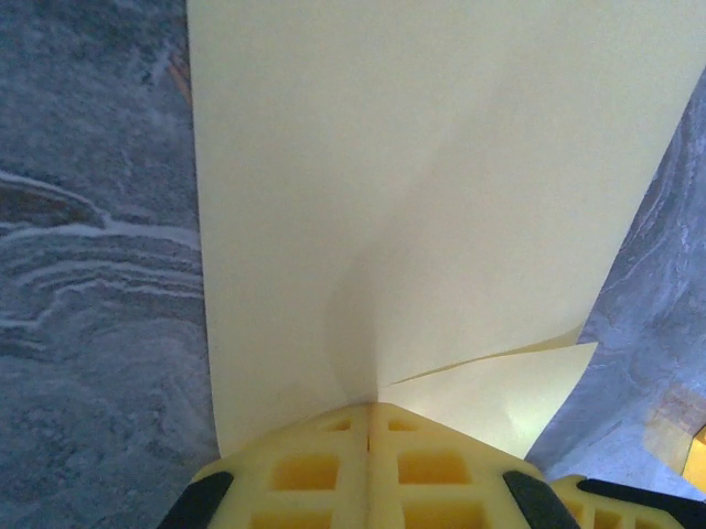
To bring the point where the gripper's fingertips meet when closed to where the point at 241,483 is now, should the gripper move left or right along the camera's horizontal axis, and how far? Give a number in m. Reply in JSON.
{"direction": "left", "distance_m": 0.018}

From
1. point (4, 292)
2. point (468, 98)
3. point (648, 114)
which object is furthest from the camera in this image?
point (648, 114)

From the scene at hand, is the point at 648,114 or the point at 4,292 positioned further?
the point at 648,114

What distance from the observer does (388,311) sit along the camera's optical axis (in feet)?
0.272

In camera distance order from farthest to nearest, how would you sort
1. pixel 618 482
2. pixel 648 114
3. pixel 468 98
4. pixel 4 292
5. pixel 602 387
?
pixel 618 482 > pixel 602 387 > pixel 648 114 > pixel 468 98 > pixel 4 292

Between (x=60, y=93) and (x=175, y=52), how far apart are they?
0.012m

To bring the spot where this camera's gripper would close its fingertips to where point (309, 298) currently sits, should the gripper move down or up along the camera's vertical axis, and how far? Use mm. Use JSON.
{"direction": "up", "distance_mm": 30}

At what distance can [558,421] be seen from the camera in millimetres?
154

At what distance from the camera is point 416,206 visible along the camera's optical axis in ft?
0.244

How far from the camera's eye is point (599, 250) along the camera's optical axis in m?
0.114

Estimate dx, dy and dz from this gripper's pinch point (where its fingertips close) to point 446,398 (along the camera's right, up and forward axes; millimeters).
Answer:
(20, 2, 14)

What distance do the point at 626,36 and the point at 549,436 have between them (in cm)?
13.1

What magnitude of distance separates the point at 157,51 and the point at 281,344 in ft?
0.150

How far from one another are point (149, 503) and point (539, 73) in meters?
0.100

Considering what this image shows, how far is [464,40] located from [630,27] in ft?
0.137

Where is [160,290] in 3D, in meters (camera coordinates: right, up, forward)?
(-0.026, -0.003, 0.057)

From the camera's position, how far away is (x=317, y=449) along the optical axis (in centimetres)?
7.0

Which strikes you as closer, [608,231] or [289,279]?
[289,279]

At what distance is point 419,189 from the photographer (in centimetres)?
7.3

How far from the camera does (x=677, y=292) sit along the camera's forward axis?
6.22 inches

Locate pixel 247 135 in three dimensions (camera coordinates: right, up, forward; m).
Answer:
(-0.014, 0.016, 0.054)

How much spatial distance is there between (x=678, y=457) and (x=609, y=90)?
331 millimetres

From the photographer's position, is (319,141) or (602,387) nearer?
(319,141)

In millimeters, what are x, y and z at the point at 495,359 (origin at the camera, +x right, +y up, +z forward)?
(36, -25, 112)

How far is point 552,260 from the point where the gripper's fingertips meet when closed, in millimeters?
60

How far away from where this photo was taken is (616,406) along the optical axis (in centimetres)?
18.0

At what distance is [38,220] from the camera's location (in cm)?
4.7
